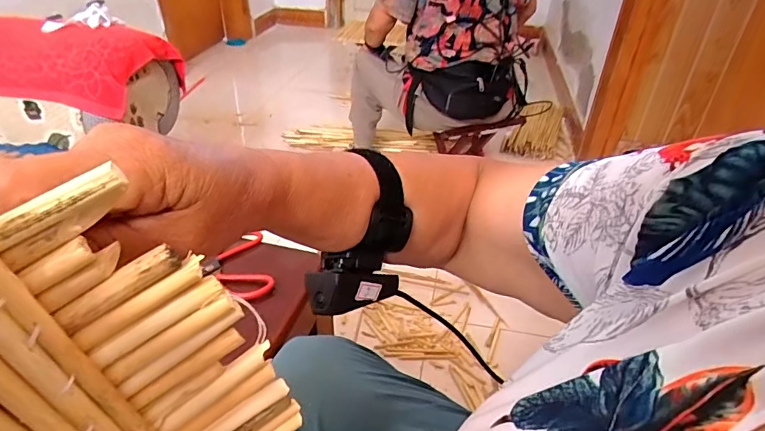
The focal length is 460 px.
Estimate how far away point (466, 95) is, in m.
1.34
